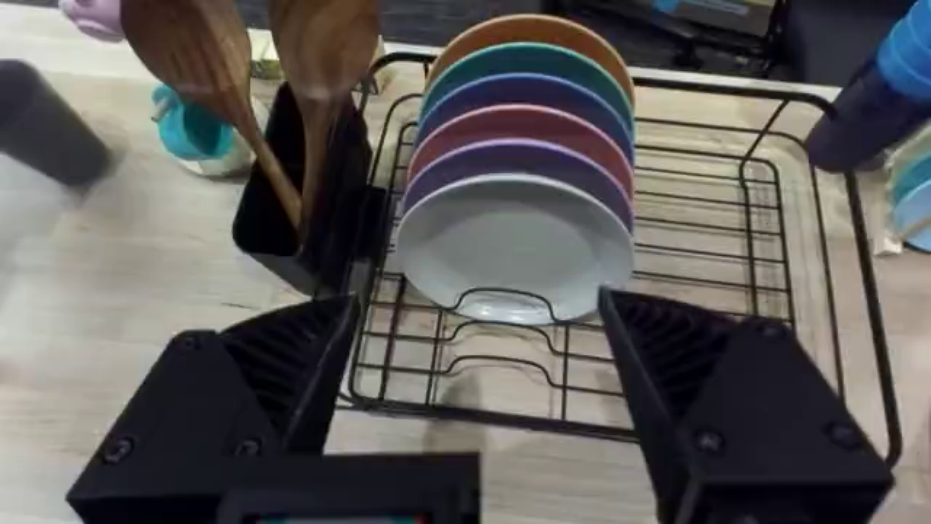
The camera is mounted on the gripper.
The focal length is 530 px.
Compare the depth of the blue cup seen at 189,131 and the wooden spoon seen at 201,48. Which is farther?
The blue cup.
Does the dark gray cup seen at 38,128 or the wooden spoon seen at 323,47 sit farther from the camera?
The dark gray cup.
